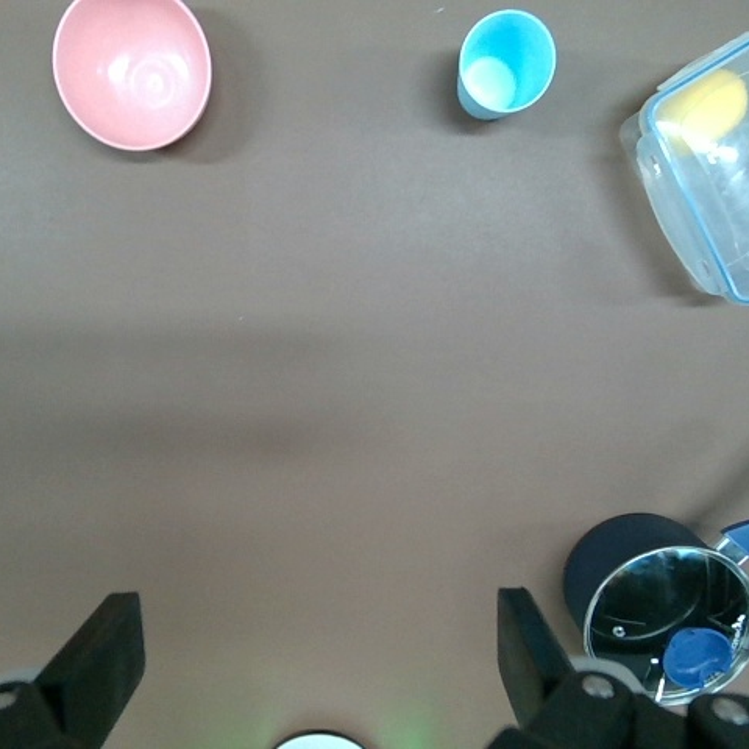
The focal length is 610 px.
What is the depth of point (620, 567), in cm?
58.5
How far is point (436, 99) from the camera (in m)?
0.560
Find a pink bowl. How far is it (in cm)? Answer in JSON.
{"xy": [131, 58], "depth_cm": 54.7}
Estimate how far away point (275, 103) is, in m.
0.563
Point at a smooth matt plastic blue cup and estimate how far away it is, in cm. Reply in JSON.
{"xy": [509, 50], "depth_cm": 53.5}
